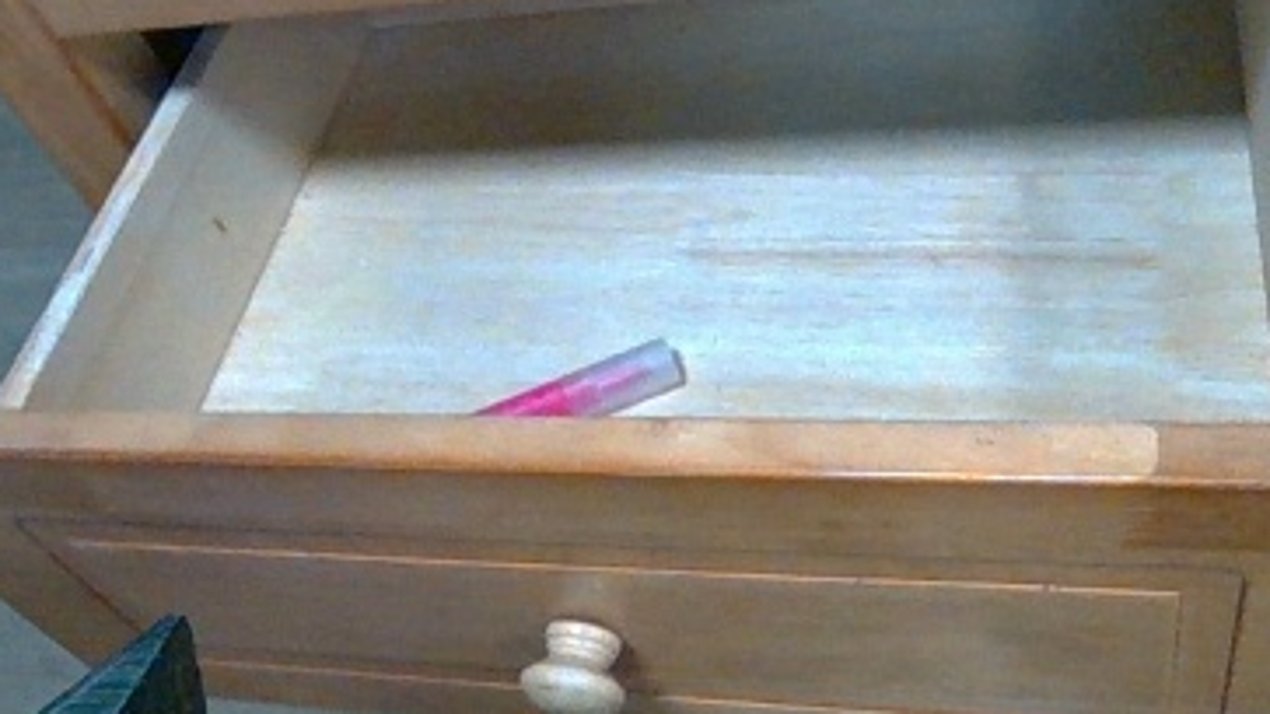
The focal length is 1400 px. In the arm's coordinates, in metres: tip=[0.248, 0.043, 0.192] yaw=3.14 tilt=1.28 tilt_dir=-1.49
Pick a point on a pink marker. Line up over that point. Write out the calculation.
Pink marker: pixel (586, 383)
Where the gripper would land: below the picture
Error right in the picture ≈ -0.086 m
Error up in the picture ≈ 0.233 m
Picture right, in the arm's axes = (cos(yaw), sin(yaw)) = (cos(3.14), sin(3.14)) = (-1.000, 0.002)
Picture up, in the arm's axes = (-sin(yaw), cos(yaw)) = (-0.002, -1.000)
Move = error right × picture right + error up × picture up = -0.086 × (-1.000, 0.002) + 0.233 × (-0.002, -1.000) = (0.086, -0.233) m
Target = tip + move = (0.248, 0.043) + (0.086, -0.233) = (0.334, -0.190) m
Distance to move = √(0.086² + (-0.233)²) = 0.248 m
Lined up already (within 0.02 m)? 0.248 ≥ 0.02, so no
